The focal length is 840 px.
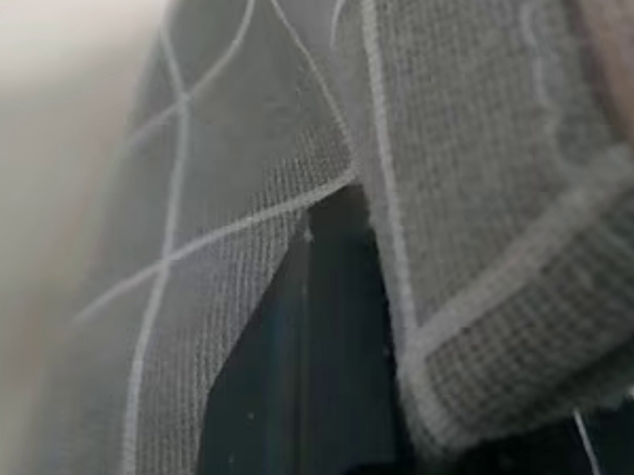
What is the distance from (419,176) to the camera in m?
0.07

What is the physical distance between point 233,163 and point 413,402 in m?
0.06

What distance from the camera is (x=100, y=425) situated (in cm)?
10.7

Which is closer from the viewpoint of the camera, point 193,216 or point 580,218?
point 580,218

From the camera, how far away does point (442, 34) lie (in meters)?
0.07

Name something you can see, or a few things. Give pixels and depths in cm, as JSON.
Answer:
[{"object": "pouch", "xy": [478, 138], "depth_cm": 6.3}]

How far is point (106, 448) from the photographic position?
10.2 cm

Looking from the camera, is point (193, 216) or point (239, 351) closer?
point (239, 351)

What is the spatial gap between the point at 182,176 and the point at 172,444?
51 mm

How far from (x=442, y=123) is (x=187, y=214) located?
66mm

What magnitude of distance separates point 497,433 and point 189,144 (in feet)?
0.28

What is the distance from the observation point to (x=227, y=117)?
0.13 meters

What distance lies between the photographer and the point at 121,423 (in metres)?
0.10

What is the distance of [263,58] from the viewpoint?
0.12 metres

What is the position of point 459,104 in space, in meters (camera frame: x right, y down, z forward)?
(0.011, -0.011, 0.066)

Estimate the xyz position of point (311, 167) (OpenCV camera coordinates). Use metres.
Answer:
(-0.001, -0.009, 0.104)

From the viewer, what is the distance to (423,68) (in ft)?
0.23
